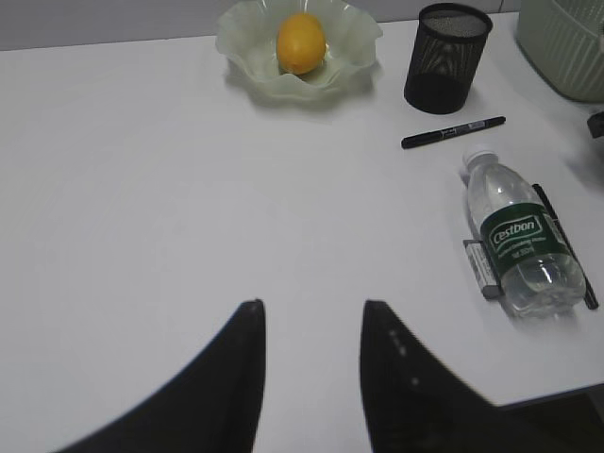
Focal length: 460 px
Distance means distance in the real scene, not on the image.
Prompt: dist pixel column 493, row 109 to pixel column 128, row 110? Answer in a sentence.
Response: The Euclidean distance from pixel column 493, row 109 to pixel column 128, row 110 measures 44.0 centimetres.

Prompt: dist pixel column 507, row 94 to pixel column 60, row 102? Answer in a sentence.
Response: The Euclidean distance from pixel column 507, row 94 to pixel column 60, row 102 measures 55.1 centimetres.

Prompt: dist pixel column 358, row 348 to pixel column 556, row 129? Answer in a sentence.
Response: The Euclidean distance from pixel column 358, row 348 to pixel column 556, row 129 measures 37.9 centimetres.

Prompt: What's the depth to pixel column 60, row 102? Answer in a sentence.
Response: The distance from the camera to pixel column 60, row 102 comes out to 55.8 centimetres.

